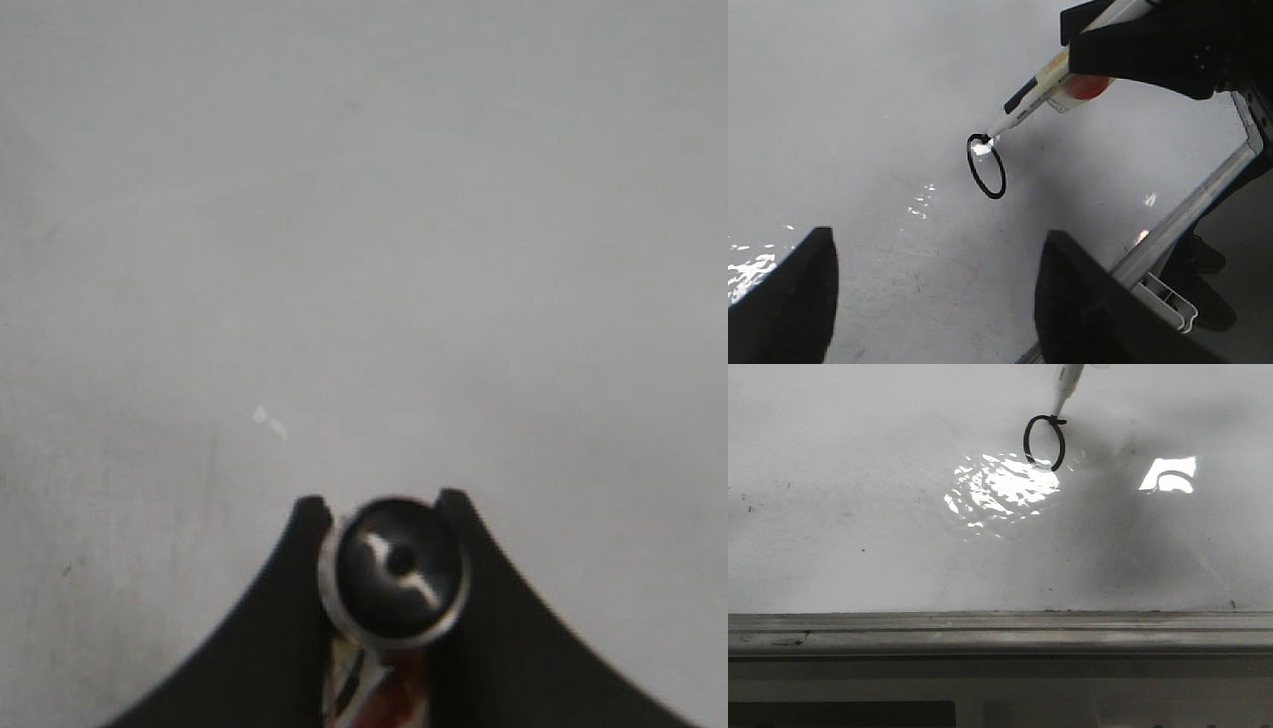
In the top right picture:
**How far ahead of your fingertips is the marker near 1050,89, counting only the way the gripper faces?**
Still 18.6 centimeters.

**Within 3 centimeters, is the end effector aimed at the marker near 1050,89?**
Nope.

